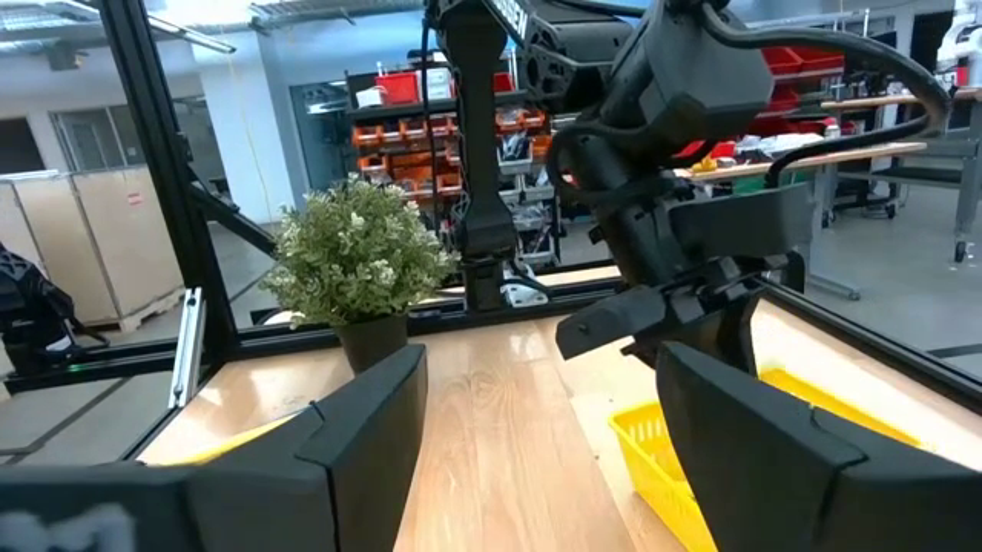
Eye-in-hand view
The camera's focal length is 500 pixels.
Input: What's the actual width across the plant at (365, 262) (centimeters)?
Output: It's about 17.0 centimeters across.
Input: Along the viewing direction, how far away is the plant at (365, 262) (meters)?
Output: It's about 0.490 meters away.
